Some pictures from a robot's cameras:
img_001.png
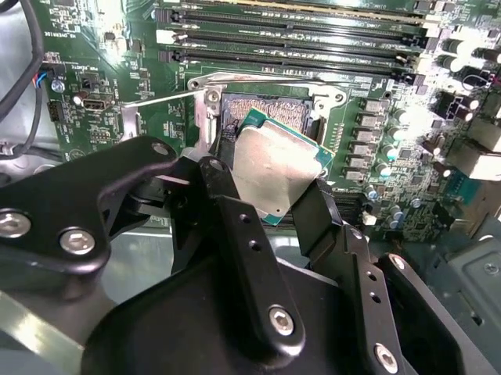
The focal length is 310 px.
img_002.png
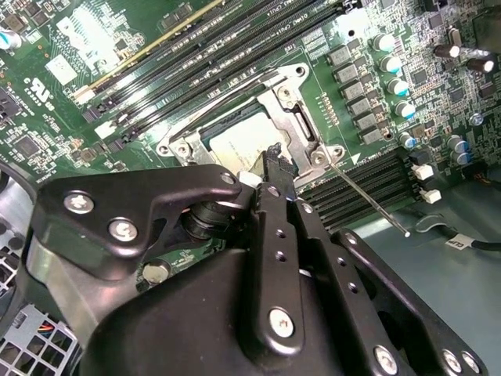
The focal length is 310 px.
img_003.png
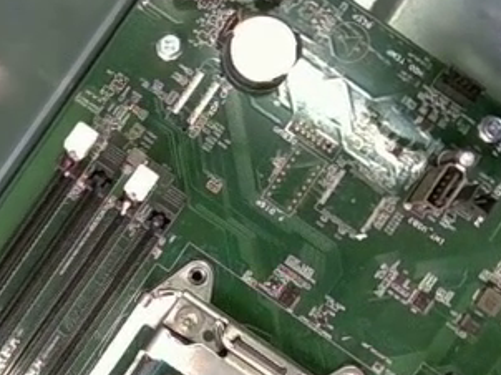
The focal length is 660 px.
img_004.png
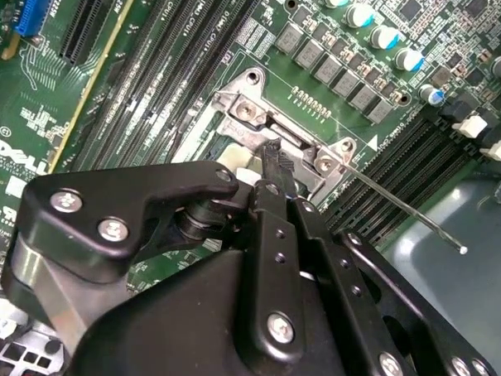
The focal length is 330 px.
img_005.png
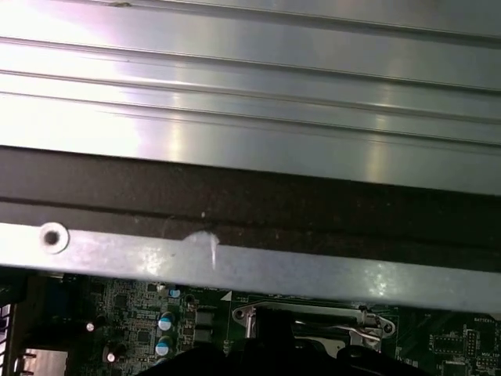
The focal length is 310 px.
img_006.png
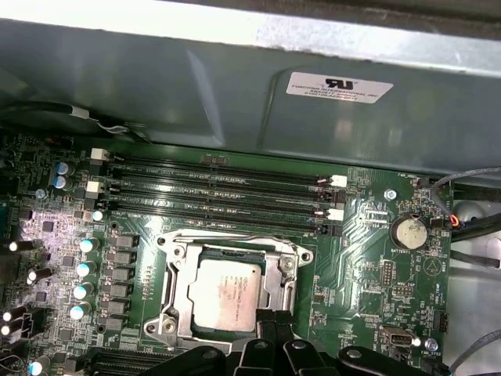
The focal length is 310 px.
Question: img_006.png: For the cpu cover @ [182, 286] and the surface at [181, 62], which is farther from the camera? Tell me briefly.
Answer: The cpu cover @ [182, 286] is further.

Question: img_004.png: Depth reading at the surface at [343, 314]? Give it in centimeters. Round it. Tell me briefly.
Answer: Estimated at 8cm.

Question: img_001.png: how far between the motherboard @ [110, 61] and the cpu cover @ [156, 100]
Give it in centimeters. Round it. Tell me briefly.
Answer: It comes to 3cm.

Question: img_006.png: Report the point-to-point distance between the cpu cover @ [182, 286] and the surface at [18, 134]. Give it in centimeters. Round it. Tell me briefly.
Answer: roughly 15cm

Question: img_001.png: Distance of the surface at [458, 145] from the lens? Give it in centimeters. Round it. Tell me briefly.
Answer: It's roughly 22cm from the lens.

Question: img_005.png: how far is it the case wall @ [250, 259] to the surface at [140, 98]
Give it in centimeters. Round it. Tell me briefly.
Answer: About 20cm, straight-line.

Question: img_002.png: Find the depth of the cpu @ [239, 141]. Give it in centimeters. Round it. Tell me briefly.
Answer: Around 18cm.

